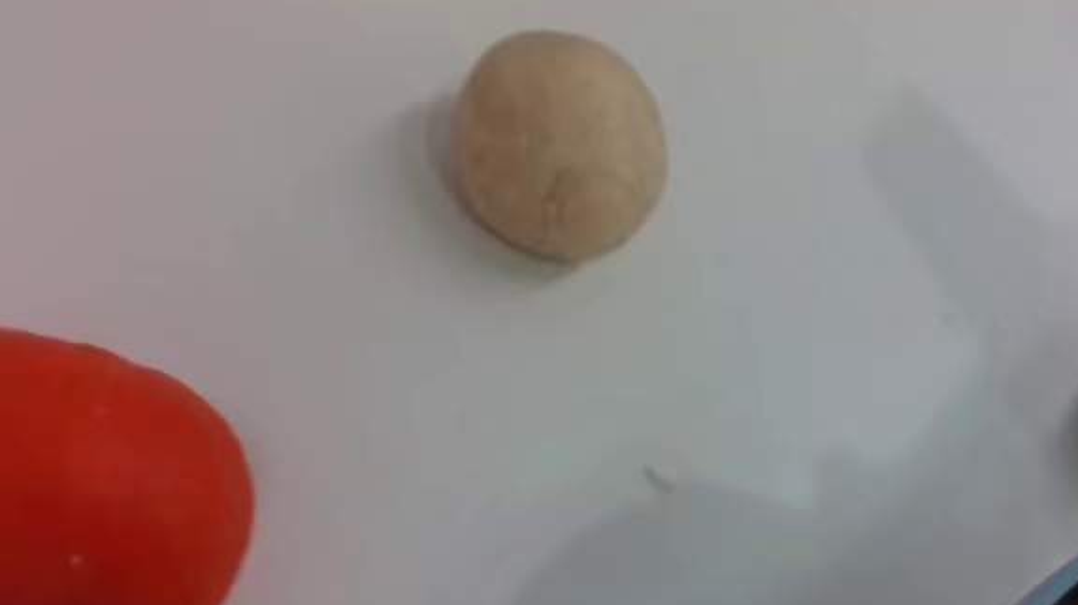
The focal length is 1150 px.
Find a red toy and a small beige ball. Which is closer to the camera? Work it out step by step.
Red toy: at (108, 479), depth ≈ 21.1 cm
Small beige ball: at (560, 149), depth ≈ 29.6 cm
Compare the depths: 21.1 < 29.6
Answer: red toy
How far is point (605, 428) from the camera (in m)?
0.32
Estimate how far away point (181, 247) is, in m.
0.30
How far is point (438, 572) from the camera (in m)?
0.28
